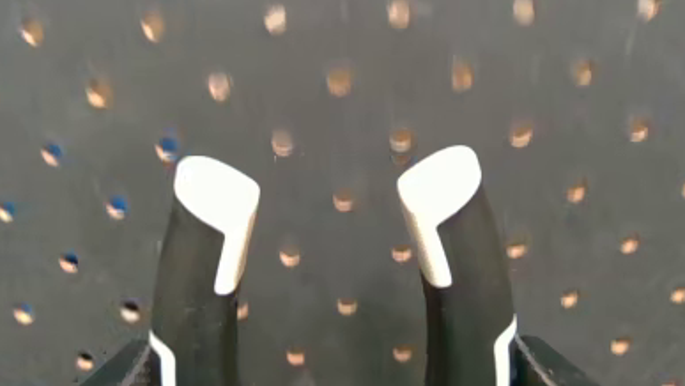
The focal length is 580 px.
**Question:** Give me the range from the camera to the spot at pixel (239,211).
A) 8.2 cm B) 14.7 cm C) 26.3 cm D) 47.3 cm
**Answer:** A) 8.2 cm

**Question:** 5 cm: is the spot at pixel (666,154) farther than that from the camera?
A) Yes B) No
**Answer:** A) Yes

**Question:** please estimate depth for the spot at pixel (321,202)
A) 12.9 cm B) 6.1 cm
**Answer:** A) 12.9 cm

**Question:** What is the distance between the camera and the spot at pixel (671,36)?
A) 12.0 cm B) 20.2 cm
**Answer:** A) 12.0 cm

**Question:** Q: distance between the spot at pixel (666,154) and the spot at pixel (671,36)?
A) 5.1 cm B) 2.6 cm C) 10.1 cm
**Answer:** B) 2.6 cm

